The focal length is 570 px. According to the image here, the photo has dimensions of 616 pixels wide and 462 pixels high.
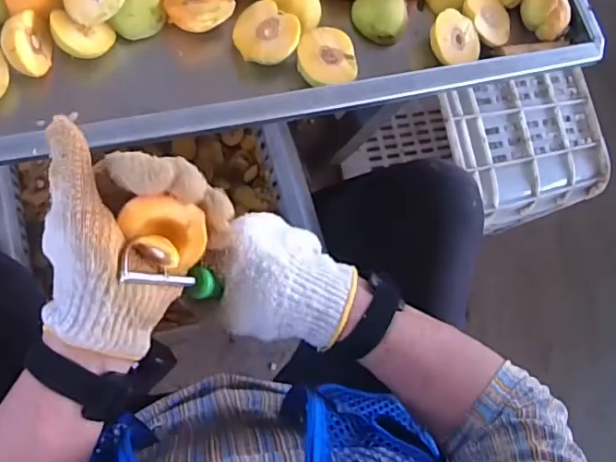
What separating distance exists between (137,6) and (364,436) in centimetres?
41.7

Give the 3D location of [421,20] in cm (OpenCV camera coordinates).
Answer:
(14.5, -22.9, 62.1)

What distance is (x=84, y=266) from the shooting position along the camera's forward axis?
0.300 m

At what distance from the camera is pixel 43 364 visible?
12.15 inches

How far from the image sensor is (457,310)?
0.526 meters

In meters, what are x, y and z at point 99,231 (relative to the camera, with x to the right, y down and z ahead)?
(-0.117, 0.001, 0.304)

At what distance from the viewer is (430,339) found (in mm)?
398

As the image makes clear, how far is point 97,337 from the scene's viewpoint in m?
0.305

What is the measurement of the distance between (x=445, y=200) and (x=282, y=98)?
0.586ft

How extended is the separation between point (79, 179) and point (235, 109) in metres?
0.195

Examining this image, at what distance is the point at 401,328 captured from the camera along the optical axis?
39.8cm

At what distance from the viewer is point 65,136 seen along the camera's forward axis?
1.020 ft

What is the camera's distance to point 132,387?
342mm

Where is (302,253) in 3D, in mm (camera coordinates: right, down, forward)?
(-3, 15, 397)

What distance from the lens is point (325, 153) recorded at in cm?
96.1
